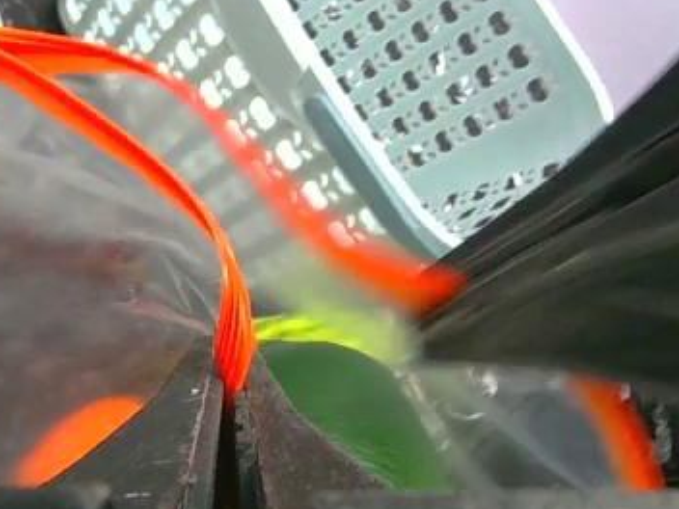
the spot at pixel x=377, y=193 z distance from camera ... 0.308 metres
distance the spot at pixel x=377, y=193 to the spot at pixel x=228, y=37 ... 0.092 metres
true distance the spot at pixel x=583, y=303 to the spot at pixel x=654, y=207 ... 0.022 metres
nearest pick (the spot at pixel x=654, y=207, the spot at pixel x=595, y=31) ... The spot at pixel x=654, y=207
